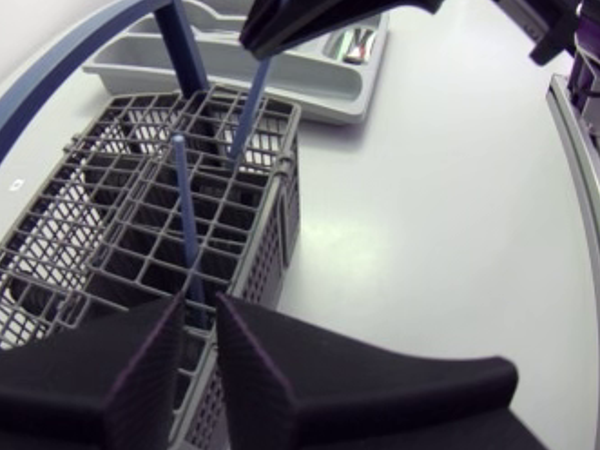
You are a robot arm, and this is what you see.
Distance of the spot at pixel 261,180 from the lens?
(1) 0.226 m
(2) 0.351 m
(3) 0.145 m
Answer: (1) 0.226 m
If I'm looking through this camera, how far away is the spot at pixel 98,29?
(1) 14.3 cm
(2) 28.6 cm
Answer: (1) 14.3 cm
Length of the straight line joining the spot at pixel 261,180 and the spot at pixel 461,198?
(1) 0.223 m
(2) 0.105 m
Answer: (1) 0.223 m
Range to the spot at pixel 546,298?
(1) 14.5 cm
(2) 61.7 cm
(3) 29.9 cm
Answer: (3) 29.9 cm
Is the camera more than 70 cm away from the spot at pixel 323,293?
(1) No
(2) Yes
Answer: (1) No
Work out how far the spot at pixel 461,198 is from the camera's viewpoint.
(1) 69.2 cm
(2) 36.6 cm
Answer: (2) 36.6 cm
